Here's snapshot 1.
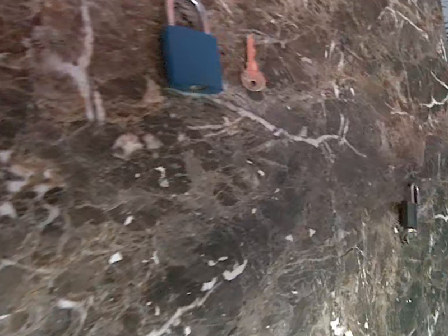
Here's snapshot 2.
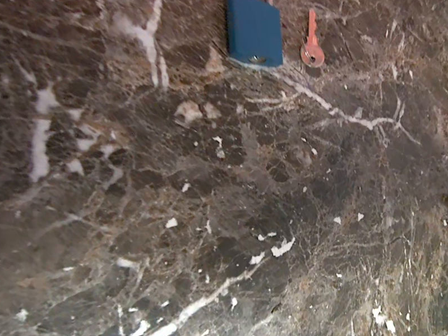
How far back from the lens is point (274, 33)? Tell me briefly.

Its depth is about 25.3 cm.

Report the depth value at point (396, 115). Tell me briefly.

I'd estimate 33.9 cm.

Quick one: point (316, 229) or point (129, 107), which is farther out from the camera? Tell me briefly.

Point (316, 229), it's more distant.

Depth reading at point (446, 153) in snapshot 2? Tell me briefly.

38.8 cm, roughly.

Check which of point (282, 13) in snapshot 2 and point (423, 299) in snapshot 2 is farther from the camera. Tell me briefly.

That's point (423, 299) in snapshot 2.

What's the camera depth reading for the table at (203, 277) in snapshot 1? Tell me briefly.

The camera is 25.0 cm from the table at (203, 277) in snapshot 1.

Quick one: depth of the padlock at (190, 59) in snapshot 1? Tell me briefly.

25.9 cm or so.

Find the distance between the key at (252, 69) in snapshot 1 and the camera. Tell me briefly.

It's 30.3 cm away.

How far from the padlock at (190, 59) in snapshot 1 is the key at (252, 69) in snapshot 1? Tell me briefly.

~6.1 cm

